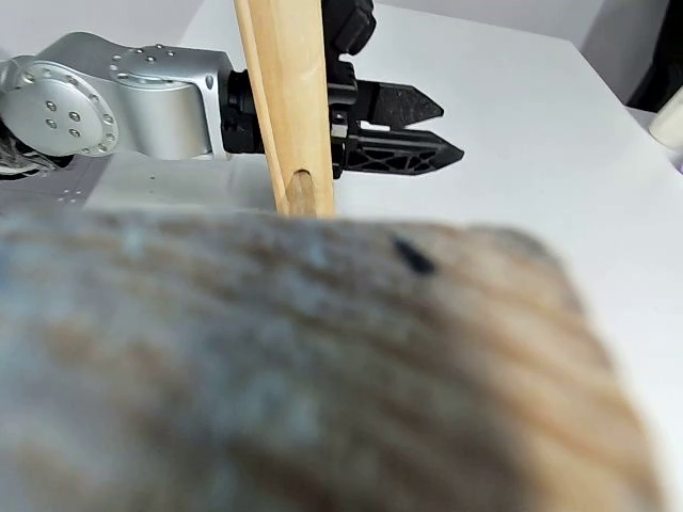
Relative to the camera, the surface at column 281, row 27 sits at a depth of 5.1 in.
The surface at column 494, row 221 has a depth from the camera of 15.0 in.
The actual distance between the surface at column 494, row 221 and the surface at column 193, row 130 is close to 13.1 in.
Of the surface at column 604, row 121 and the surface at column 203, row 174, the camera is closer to the surface at column 203, row 174.
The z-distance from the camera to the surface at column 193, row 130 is 7.8 in.
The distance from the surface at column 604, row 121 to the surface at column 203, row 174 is 25.2 in.
